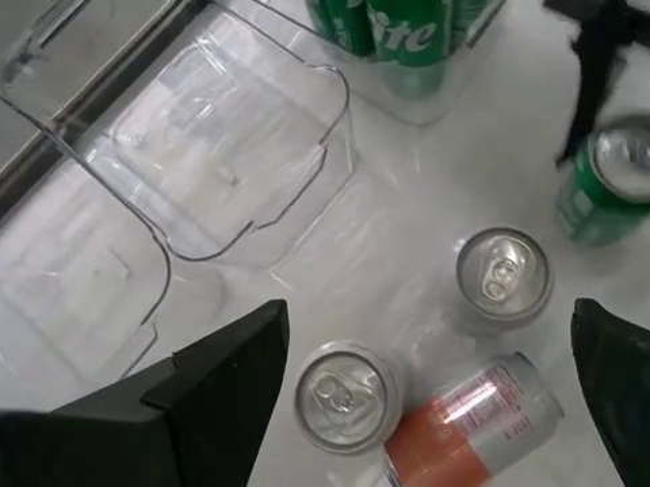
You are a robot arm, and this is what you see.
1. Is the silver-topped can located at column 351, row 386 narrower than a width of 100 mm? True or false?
True.
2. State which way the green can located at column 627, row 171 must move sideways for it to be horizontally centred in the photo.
Left.
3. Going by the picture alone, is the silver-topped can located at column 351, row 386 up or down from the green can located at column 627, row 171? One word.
Down.
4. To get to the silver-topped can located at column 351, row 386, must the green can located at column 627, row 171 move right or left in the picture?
Left.
